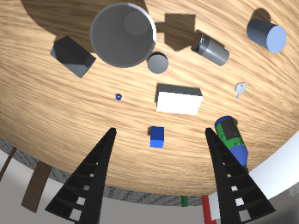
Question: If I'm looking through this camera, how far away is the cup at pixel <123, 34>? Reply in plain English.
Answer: As far as I can tell, the cup at pixel <123, 34> is 8 in from the camera.

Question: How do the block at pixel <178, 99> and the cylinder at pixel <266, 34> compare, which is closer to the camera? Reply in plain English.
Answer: In this photo, of the block at pixel <178, 99> and the cylinder at pixel <266, 34>, the one closer to the camera is the cylinder.

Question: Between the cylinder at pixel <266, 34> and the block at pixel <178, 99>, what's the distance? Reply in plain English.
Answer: A string stretched from the cylinder at pixel <266, 34> to the block at pixel <178, 99> would measure 8 in.

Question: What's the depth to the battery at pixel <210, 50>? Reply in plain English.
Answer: The range from the camera to the battery at pixel <210, 50> is 8 in.

